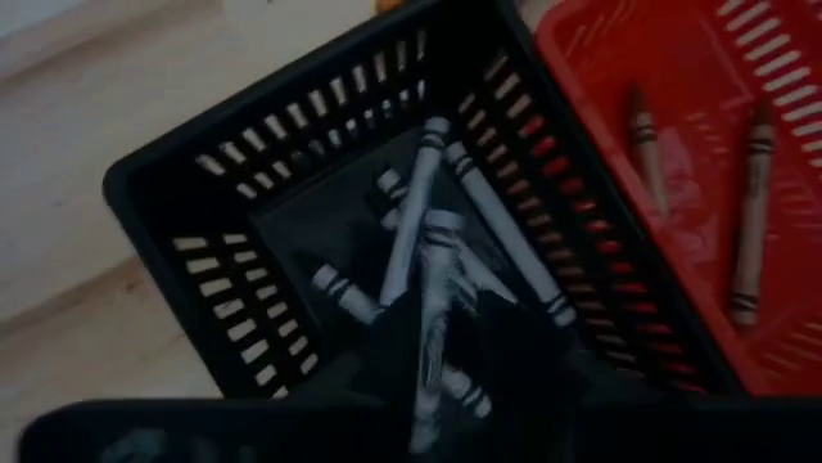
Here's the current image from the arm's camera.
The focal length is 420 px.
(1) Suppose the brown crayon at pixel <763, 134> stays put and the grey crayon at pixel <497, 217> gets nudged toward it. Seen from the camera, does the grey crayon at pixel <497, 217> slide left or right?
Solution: right
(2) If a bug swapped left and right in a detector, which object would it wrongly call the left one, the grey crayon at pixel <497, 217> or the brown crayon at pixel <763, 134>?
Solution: the brown crayon
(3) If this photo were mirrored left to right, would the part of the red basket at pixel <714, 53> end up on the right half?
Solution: no
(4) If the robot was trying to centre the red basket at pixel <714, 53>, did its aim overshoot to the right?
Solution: no
